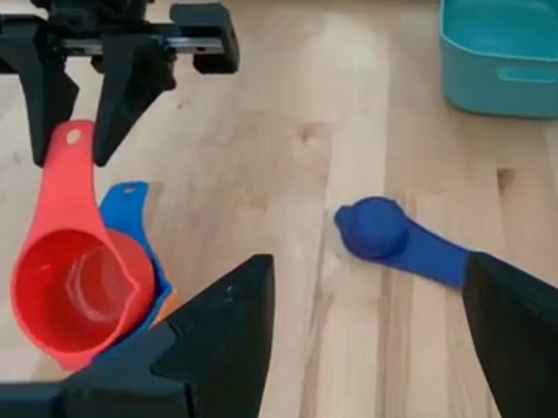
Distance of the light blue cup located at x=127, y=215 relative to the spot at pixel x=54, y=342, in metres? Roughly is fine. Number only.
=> 0.09
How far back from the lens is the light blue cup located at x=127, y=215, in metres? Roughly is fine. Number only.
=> 0.36
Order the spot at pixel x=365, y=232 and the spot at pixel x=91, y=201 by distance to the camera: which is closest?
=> spot at pixel x=91, y=201
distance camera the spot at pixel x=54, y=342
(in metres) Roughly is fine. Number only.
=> 0.31
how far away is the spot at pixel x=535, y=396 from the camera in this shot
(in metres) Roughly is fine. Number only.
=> 0.08
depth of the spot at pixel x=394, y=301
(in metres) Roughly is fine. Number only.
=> 0.36
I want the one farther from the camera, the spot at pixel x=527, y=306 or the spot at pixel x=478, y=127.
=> spot at pixel x=478, y=127
